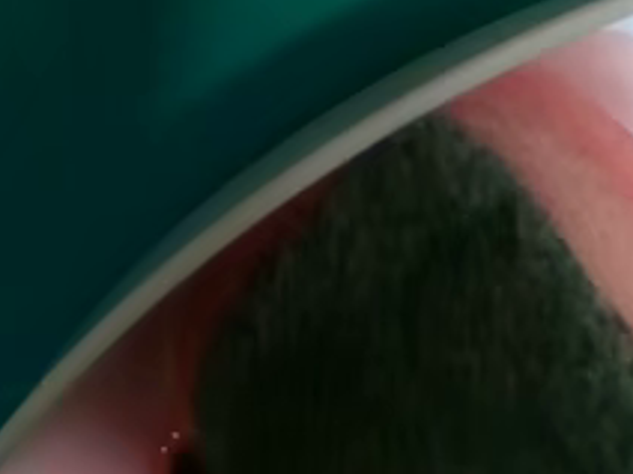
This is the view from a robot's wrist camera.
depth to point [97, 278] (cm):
8.6
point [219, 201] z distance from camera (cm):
8.5
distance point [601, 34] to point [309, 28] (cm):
2.7
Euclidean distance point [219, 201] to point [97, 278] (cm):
1.3
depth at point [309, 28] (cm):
8.1
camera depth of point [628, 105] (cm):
9.3
